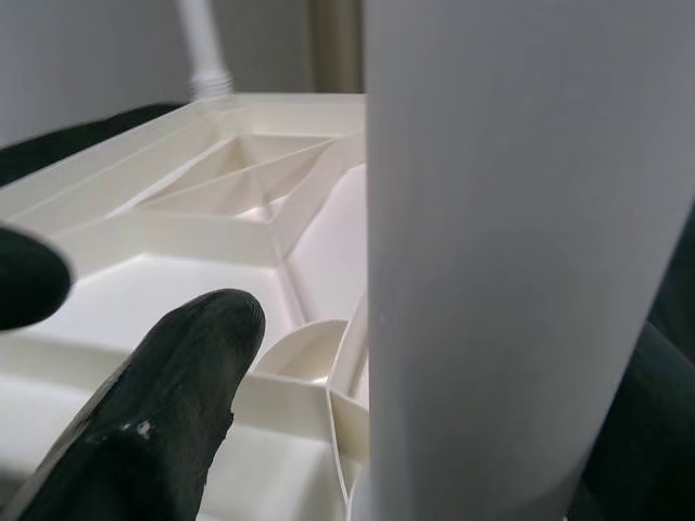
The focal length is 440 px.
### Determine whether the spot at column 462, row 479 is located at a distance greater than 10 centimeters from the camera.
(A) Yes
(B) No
B

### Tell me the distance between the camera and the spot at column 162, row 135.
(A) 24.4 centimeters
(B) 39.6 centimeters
B

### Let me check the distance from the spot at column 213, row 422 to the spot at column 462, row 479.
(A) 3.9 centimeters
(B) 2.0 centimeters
A

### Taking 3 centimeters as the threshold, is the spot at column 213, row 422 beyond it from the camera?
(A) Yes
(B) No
A

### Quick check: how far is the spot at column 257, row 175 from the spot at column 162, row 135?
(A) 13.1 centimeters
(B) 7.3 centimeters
A

